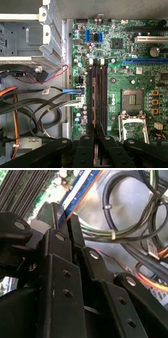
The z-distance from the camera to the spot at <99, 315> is nine centimetres.
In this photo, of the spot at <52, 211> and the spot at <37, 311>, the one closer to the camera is the spot at <37, 311>.
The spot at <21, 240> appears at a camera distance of eleven centimetres.
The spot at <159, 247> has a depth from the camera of twenty-seven centimetres.
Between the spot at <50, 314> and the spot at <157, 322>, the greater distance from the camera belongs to the spot at <157, 322>.
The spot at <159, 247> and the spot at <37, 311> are twenty-one centimetres apart.
